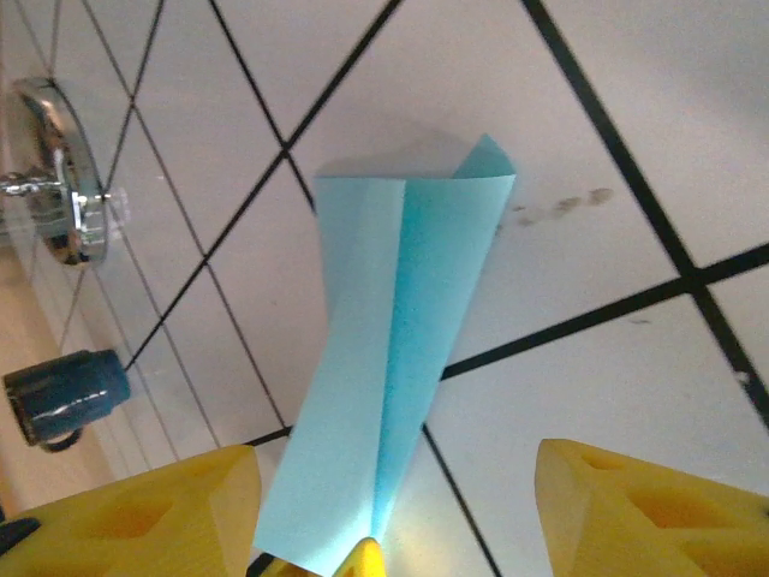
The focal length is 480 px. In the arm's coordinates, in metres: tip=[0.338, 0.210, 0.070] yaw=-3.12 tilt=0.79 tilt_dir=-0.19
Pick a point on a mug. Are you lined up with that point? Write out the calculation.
Mug: at (57, 396)
Spot straight below the gripper: (538, 369)
Gap right in the picture ≈ -0.379 m
Gap up in the picture ≈ -0.132 m
Picture right, in the arm's axes = (cos(yaw), sin(yaw)) = (cos(-3.12), sin(-3.12)) = (-1.000, -0.022)
Picture up, in the arm's axes = (-sin(yaw), cos(yaw)) = (0.022, -1.000)
Move = gap right * picture right + gap up * picture up = -0.379 * (-1.000, -0.022) + (-0.132) * (0.022, -1.000) = (0.376, 0.140) m
Target = tip + move = (0.338, 0.210) + (0.376, 0.140) = (0.714, 0.350) m
Distance to move = sqrt(0.376^2 + 0.140^2) = 0.401 m
Lined up (within 0.02 m)? 0.401 >= 0.02, so no
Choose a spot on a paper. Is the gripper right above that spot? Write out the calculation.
Paper: at (404, 241)
Spot straight below the gripper: (538, 369)
Gap right in the picture ≈ -0.045 m
Gap up in the picture ≈ 0.031 m
Picture right, in the arm's axes = (cos(yaw), sin(yaw)) = (cos(-3.12), sin(-3.12)) = (-1.000, -0.022)
Picture up, in the arm's axes = (-sin(yaw), cos(yaw)) = (0.022, -1.000)
Move = gap right * picture right + gap up * picture up = -0.045 * (-1.000, -0.022) + 0.031 * (0.022, -1.000) = (0.046, -0.030) m
Target = tip + move = (0.338, 0.210) + (0.046, -0.030) = (0.384, 0.180) m
Distance to move = sqrt(0.046^2 + (-0.030)^2) = 0.055 m
Lined up (within 0.02 m)? 0.055 >= 0.02, so no
